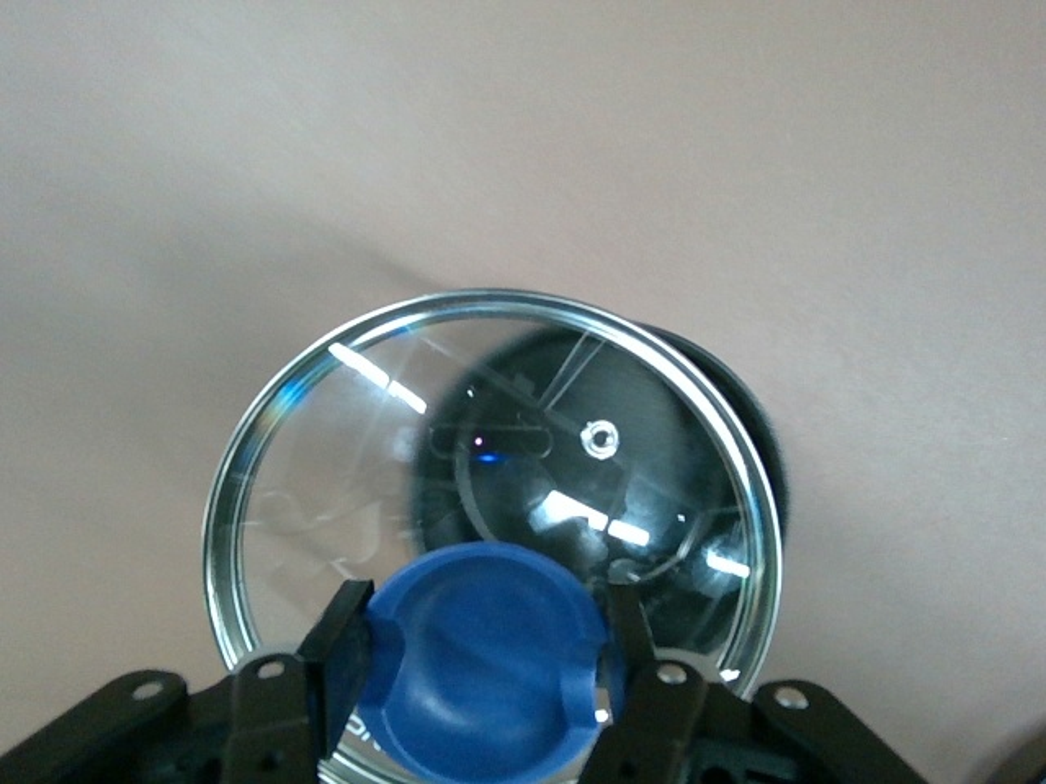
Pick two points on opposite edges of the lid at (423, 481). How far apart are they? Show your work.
Actual size ≈ 16.6 cm
Endpoints: (219, 470), (774, 500)
Size in the image = √((774 - 219)² + (500 - 470)²) = 556 px
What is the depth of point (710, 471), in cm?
21.1
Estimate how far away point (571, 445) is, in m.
0.239
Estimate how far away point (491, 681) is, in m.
0.147
